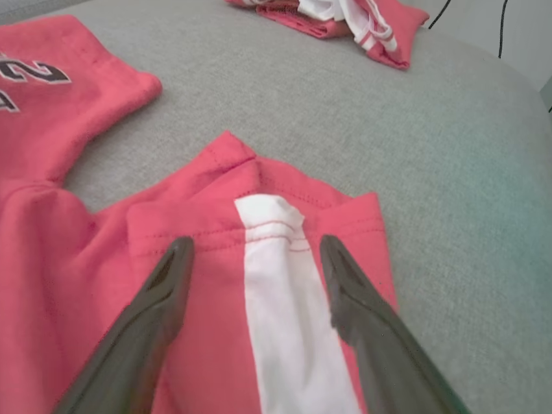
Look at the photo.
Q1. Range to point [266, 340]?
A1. approximately 3.9 inches

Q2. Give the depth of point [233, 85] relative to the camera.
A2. approximately 8.1 inches

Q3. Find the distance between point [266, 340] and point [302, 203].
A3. approximately 2.5 inches

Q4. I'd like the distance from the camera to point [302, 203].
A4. approximately 5.6 inches

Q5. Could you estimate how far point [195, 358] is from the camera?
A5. approximately 3.6 inches

